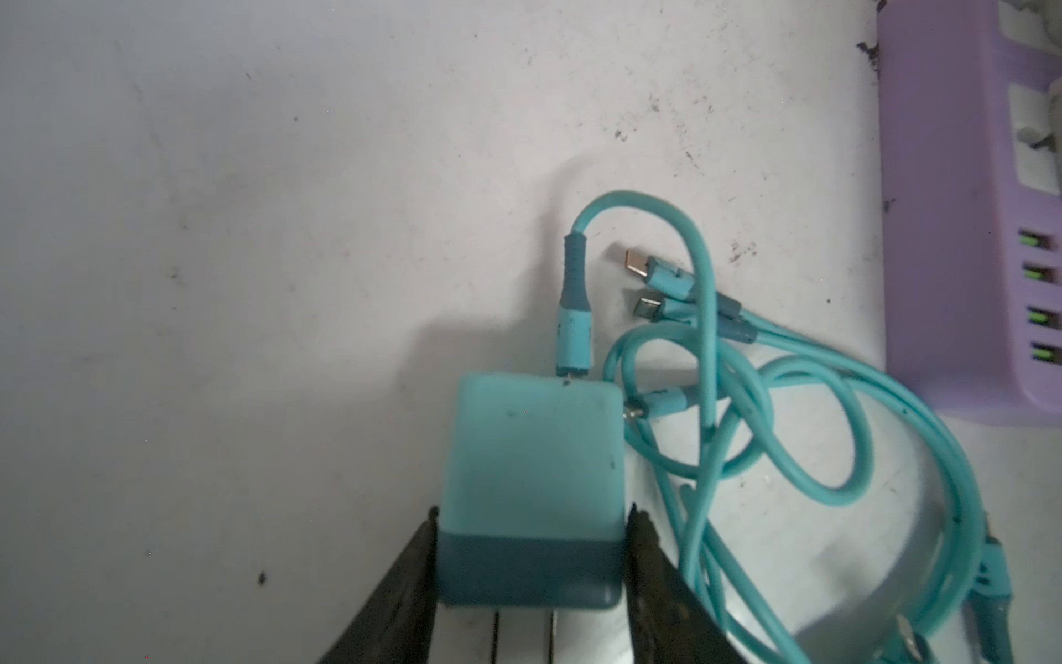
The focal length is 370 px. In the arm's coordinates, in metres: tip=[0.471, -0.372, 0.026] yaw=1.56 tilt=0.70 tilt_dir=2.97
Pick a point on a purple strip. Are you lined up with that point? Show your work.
Purple strip: pixel (966, 230)
Going straight down, the gripper lands at: (525, 539)
Error right in the picture ≈ 0.131 m
Error up in the picture ≈ 0.078 m
Picture right, in the arm's axes = (cos(yaw), sin(yaw)) = (cos(1.56), sin(1.56)) = (0.011, 1.000)
Picture up, in the arm's axes = (-sin(yaw), cos(yaw)) = (-1.000, 0.011)
Move = error right × picture right + error up × picture up = 0.131 × (0.011, 1.000) + 0.078 × (-1.000, 0.011) = (-0.077, 0.132) m
Goal = tip + move = (0.471, -0.372) + (-0.077, 0.132) = (0.394, -0.240) m
Length of the move = √((-0.077)² + 0.132²) = 0.153 m
Lined up (within 0.02 m)? 0.153 ≥ 0.02, so no
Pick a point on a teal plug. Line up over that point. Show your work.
Teal plug: pixel (531, 449)
Going straight down, the gripper lands at: (525, 539)
Error right in the picture ≈ -0.001 m
Error up in the picture ≈ 0.022 m
Picture right, in the arm's axes = (cos(yaw), sin(yaw)) = (cos(1.56), sin(1.56)) = (0.011, 1.000)
Picture up, in the arm's axes = (-sin(yaw), cos(yaw)) = (-1.000, 0.011)
Move = error right × picture right + error up × picture up = -0.001 × (0.011, 1.000) + 0.022 × (-1.000, 0.011) = (-0.022, -0.001) m
Goal = tip + move = (0.471, -0.372) + (-0.022, -0.001) = (0.449, -0.373) m
Length of the move = √((-0.022)² + (-0.001)²) = 0.022 m
Lined up before the move (within 0.02 m)? 0.022 ≥ 0.02, so no
